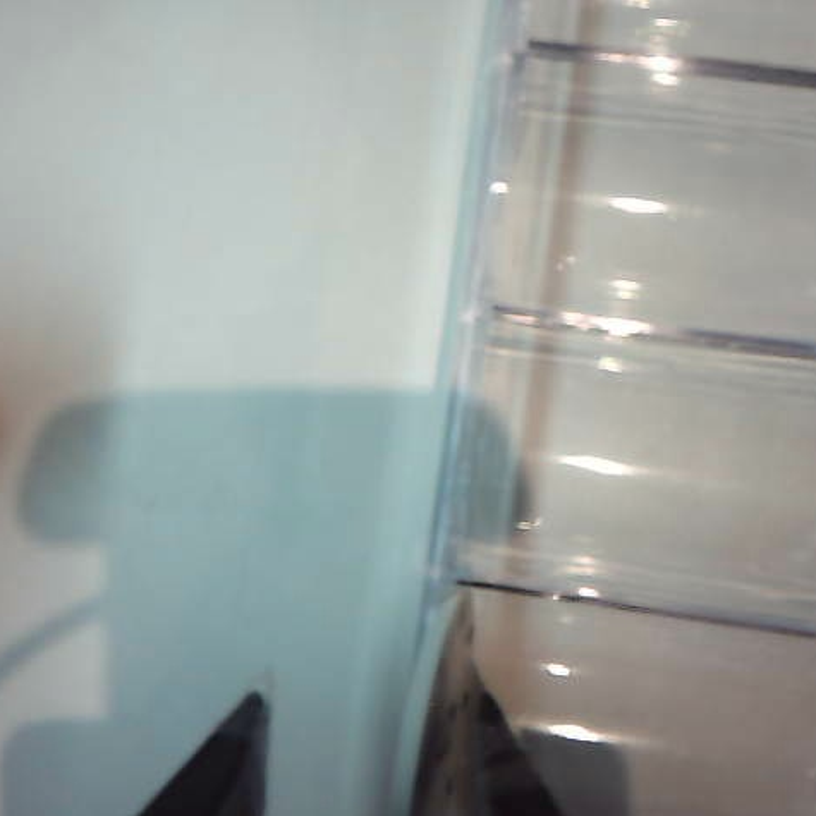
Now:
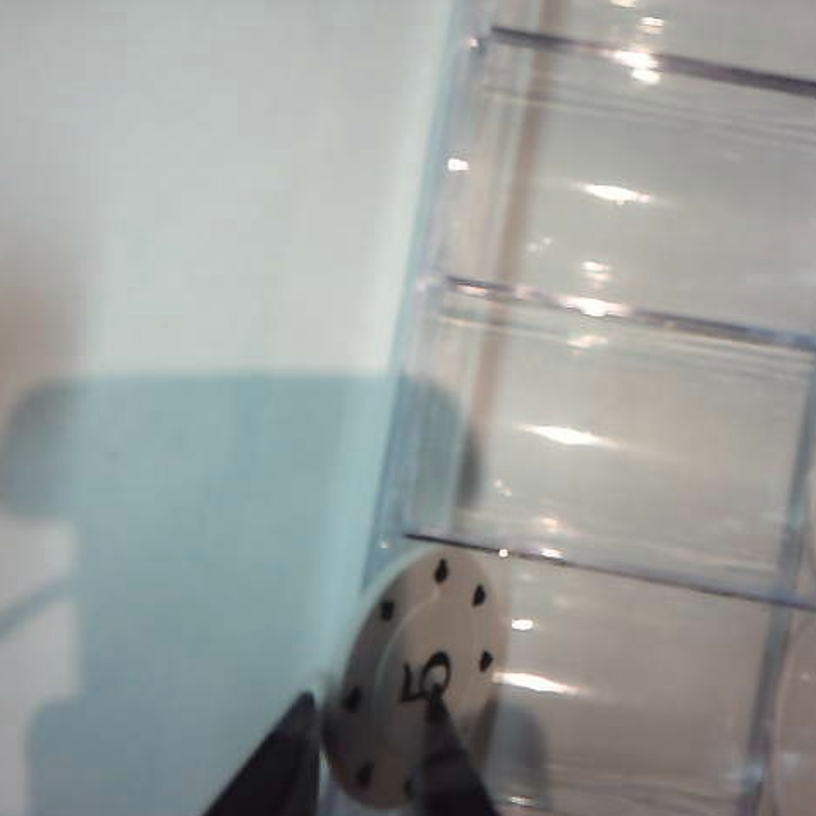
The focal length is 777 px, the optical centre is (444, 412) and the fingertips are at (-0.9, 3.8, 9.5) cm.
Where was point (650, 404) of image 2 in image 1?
[713, 430]
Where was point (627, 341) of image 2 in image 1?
[684, 364]
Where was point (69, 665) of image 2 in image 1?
[97, 691]
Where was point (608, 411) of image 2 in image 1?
[668, 439]
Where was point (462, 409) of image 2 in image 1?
[512, 443]
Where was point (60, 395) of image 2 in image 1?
[90, 415]
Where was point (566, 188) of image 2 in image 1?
[611, 205]
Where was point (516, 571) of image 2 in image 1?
[574, 615]
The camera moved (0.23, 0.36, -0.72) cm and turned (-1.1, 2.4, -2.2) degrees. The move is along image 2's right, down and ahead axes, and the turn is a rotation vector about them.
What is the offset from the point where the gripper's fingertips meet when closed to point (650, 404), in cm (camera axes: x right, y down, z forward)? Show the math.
In image 1: (713, 430)
Lens distortion: small
With the camera's turn undone = (713, 430) rotated by (1.1, -2.4, 2.2) degrees = (676, 424)
Parallax in x = 676 − 650 = 26 px
Pixels from centre = 676 − 444 = 232 px
Depth = (focal length × move right − pixels from centre × move ahead) / parallax = (777 × 0.23 − 232 × (-0.72)) / 26 = (178.71 − (-167.04)) / 26 = 345.75 / 26 = 13.3 cm
Right of the camera = (x − centre x) × depth / focal length = (650 − 444) × 13.3 / 777 = 3.5 cm
Down from the camera = (y − centre y) × depth / focal length = (404 − 412) × 13.3 / 777 = -0.1 cm
From the fingertips = (right, down, depth) − fingertips = (3.5, -0.1, 13.3) − (-0.9, 3.8, 9.5) = (4.4, -3.9, 3.8) cm
If I closed now, would that point be between the fingertips? no
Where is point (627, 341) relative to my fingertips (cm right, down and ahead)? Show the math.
In image 1: (684, 364)
Lens distortion: small
With the camera's turn undone = (684, 364) rotated by (1.1, -2.4, 2.2) degrees = (651, 358)
Parallax in x = 651 − 627 = 24 px
Pixels from centre = 651 − 444 = 207 px
Depth = (focal length × move right − pixels from centre × move ahead) / parallax = (777 × 0.23 − 207 × (-0.72)) / 24 = (178.71 − (-149.04)) / 24 = 327.75 / 24 = 13.7 cm
Right of the camera = (x − centre x) × depth / focal length = (627 − 444) × 13.7 / 777 = 3.2 cm
Down from the camera = (y − centre y) × depth / focal length = (341 − 412) × 13.7 / 777 = -1.3 cm
From the fingertips = (right, down, depth) − fingertips = (3.2, -1.3, 13.7) − (-0.9, 3.8, 9.5) = (4.1, -5.1, 4.2) cm
If I closed now, would that point be between the fingertips? no
